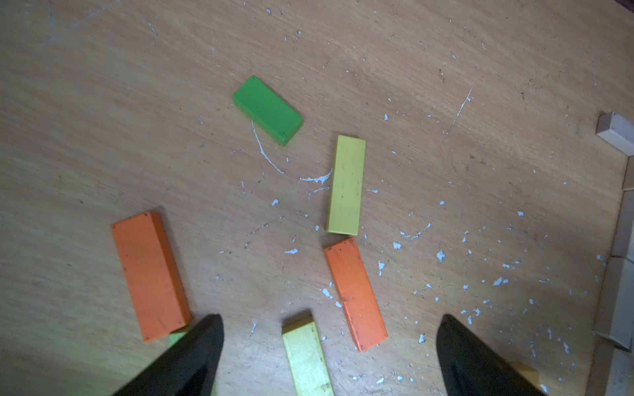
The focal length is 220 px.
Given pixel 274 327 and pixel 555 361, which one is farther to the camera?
pixel 555 361

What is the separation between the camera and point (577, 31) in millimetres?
320

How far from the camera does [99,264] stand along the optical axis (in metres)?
0.175

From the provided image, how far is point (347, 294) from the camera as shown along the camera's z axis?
0.639 feet

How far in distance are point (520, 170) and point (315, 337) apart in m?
0.290

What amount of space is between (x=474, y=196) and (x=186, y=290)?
29.8 cm

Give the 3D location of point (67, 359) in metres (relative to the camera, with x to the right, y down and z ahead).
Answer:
(-0.190, 0.110, 0.164)

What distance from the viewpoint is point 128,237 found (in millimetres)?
170

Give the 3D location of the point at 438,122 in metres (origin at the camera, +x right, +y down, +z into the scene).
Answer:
(0.129, -0.083, 0.252)

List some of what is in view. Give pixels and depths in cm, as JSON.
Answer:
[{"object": "orange plank", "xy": [355, 292], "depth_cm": 19.6}]

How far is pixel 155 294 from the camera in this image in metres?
0.168

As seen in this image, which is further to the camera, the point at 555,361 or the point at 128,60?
the point at 555,361

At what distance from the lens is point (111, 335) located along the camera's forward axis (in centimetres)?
17.1

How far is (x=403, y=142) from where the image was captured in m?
0.240

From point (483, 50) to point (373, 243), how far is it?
0.272 meters

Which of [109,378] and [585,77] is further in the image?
[585,77]

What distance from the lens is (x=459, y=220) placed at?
0.241m

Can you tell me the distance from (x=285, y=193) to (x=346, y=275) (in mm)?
89
